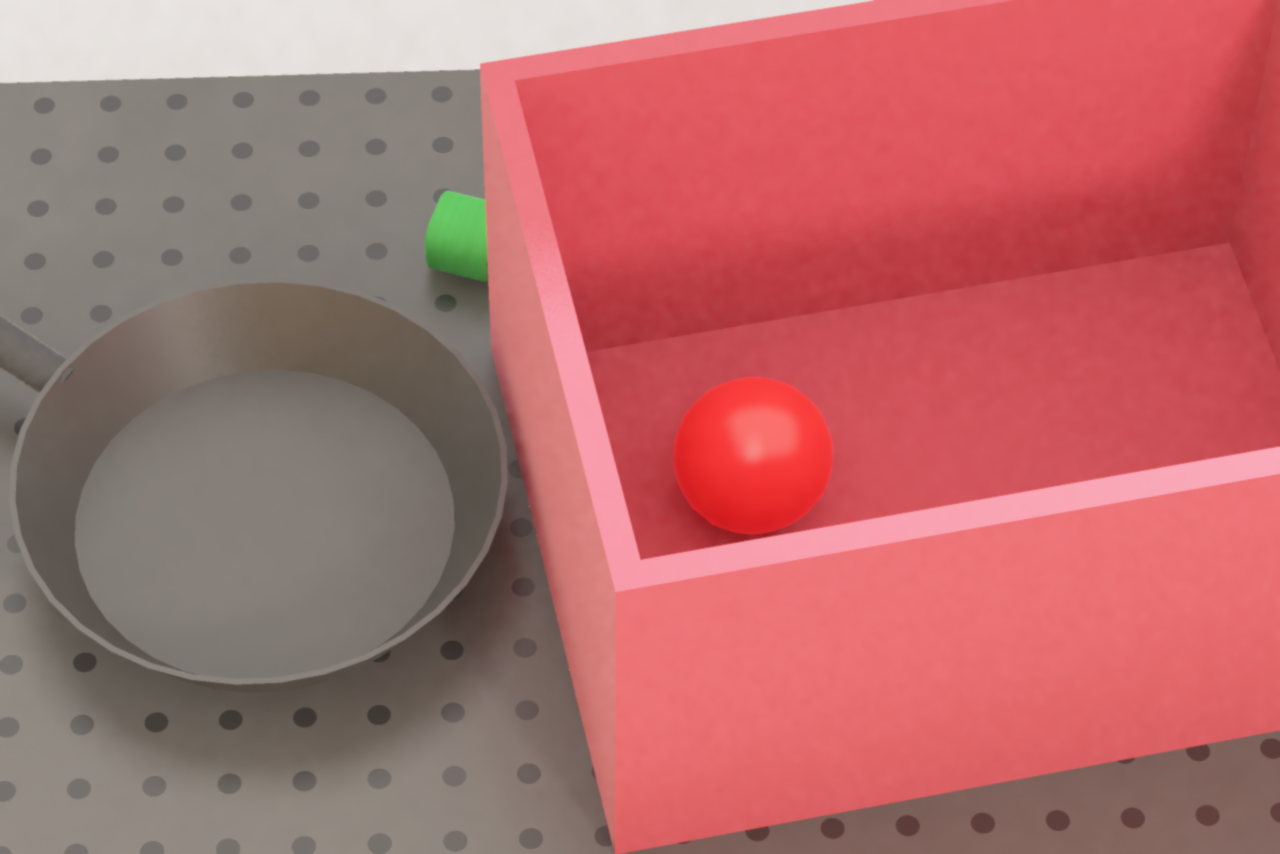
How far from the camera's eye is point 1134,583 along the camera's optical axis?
69.07 inches

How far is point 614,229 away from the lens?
1.941 m

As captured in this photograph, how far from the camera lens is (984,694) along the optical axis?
5.917ft

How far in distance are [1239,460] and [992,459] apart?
279 millimetres

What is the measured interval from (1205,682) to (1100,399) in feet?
0.692

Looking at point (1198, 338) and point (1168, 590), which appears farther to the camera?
point (1198, 338)

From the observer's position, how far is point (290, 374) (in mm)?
2005

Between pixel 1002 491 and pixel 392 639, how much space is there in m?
0.315

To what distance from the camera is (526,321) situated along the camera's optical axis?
1.833 m

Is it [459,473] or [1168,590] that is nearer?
[1168,590]

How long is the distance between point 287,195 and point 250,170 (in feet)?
0.086

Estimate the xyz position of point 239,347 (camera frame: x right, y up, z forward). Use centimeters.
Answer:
(-20.1, 4.0, 200.0)

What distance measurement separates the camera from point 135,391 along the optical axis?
1.985 metres

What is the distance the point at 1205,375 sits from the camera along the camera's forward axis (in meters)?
2.009

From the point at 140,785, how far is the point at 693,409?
31.9 cm

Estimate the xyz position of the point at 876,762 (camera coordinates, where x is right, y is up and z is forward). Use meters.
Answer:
(0.109, -0.154, 1.832)

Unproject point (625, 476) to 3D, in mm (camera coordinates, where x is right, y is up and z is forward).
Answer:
(-7, -24, 1971)

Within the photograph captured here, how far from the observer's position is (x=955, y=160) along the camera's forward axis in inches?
76.97

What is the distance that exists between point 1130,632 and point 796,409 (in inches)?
8.41

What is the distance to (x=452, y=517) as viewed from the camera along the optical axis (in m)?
1.954

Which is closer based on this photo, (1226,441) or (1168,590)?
(1168,590)
